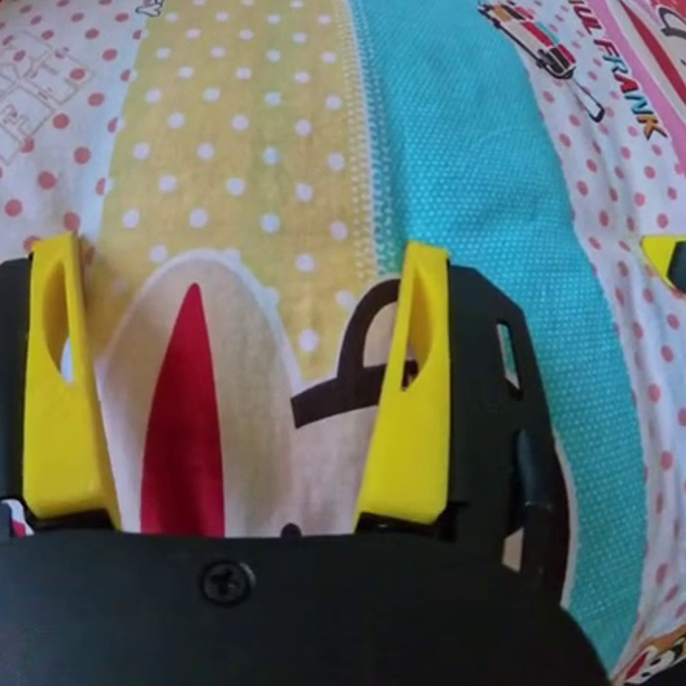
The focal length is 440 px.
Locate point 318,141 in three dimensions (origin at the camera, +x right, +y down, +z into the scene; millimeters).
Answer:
(-8, -83, 170)

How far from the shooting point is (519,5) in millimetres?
246

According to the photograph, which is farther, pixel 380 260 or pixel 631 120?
pixel 631 120

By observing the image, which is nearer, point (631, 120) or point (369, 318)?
point (369, 318)

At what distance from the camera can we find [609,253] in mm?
199

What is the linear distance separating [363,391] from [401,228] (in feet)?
0.214

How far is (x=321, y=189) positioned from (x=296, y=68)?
72 mm

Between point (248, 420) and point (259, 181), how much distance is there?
9.0 centimetres

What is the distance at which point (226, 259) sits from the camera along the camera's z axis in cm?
14.9

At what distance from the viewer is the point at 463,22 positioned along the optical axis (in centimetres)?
21.9

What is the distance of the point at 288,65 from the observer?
178 mm

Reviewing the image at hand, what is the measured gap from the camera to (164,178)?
5.95 inches

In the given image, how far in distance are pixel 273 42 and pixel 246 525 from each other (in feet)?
0.695

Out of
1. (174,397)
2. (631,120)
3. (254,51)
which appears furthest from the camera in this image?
(631,120)

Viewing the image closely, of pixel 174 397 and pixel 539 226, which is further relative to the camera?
pixel 539 226

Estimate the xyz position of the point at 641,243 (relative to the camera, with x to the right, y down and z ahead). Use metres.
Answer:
(0.165, -0.043, 0.208)

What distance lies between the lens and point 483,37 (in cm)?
21.9

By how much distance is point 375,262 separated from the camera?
6.33 inches

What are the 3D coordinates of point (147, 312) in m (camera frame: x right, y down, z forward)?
(-0.065, -0.009, 0.137)

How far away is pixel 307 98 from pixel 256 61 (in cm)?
3.5

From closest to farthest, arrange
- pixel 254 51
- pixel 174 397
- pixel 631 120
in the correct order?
pixel 174 397 < pixel 254 51 < pixel 631 120

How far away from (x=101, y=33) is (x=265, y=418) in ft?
0.686

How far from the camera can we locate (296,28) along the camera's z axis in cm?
18.7
